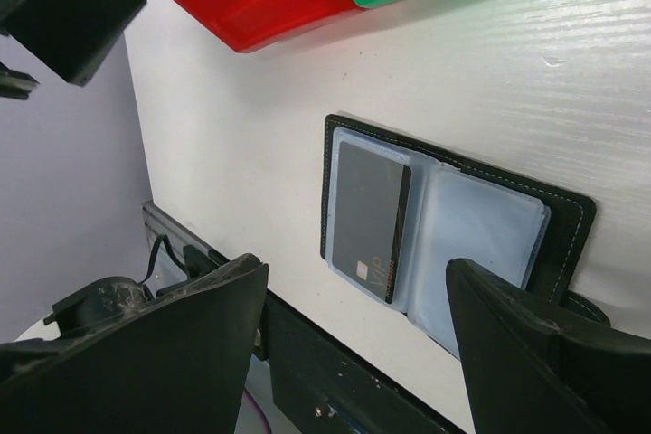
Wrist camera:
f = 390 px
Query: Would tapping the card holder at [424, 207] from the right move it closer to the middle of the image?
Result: yes
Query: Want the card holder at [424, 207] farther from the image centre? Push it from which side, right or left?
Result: left
